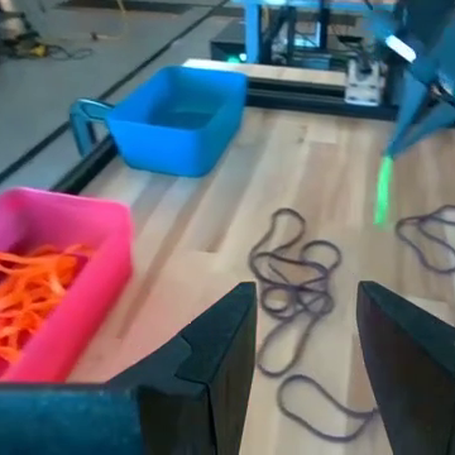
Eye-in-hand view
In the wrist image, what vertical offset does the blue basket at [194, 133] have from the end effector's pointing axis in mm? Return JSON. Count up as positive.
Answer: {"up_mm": 3}
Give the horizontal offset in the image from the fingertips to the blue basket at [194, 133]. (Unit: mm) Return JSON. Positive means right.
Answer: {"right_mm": -99}
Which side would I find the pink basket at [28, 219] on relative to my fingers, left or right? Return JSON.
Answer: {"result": "left"}
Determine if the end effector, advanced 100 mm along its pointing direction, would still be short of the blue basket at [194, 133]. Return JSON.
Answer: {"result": true}
